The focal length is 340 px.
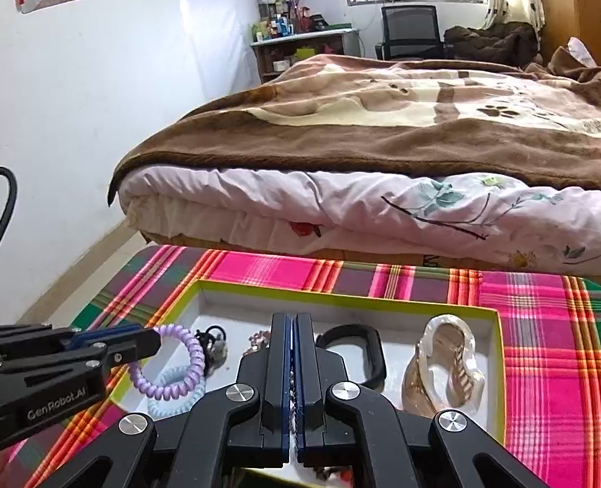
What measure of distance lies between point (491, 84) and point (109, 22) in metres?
1.764

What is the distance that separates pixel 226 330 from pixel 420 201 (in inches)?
15.70

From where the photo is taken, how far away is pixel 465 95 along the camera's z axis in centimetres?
102.6

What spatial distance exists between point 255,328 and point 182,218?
0.527 meters

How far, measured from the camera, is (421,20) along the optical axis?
202.6 centimetres

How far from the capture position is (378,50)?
2.203 m

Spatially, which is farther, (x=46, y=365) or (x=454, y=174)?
(x=454, y=174)

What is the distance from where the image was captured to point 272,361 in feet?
0.309

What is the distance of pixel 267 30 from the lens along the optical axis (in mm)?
2281

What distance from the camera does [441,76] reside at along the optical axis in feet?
4.427

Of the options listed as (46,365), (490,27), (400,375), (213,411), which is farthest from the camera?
(490,27)

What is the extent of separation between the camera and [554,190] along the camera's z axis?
490mm

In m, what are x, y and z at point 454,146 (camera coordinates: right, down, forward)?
(0.343, -0.214, 0.683)

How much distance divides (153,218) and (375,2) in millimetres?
2477

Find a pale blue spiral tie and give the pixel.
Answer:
(163,409)

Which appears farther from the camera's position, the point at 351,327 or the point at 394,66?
the point at 394,66

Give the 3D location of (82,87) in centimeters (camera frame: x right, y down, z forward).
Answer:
(-95.1, -68.8, 115.9)

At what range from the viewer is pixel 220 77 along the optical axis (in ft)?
6.661
